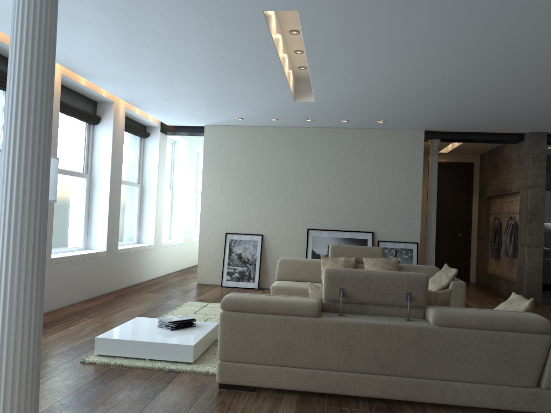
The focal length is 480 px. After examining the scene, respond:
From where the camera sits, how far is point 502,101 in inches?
250

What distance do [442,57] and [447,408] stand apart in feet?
10.7

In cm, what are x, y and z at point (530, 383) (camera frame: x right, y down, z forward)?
(177, 123, 331)

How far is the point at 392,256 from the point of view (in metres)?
8.42

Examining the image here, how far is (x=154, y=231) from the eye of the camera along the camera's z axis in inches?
368

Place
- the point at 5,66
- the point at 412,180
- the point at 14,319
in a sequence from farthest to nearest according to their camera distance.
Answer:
the point at 412,180
the point at 5,66
the point at 14,319

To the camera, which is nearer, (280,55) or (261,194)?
(280,55)

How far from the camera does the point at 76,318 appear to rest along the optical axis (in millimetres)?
5718

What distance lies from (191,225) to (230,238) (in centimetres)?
313

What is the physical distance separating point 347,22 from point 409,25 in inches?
20.7

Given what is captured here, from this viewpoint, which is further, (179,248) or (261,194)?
(179,248)

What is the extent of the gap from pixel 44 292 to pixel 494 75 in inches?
230

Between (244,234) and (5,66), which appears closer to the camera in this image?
(5,66)

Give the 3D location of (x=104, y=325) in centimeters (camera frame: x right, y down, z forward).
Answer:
(-195, 135, 544)

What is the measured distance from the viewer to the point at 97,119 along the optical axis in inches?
290

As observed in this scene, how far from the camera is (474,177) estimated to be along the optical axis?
1115 centimetres

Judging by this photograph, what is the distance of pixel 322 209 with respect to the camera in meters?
8.67

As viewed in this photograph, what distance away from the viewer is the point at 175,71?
569 centimetres

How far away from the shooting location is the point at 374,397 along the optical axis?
345cm

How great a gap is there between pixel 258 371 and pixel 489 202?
8.66m

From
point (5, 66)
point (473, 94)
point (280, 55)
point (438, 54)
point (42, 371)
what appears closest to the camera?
point (42, 371)

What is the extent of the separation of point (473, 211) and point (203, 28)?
8789 millimetres

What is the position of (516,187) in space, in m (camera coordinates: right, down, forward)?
(4.44, -0.34, 8.78)
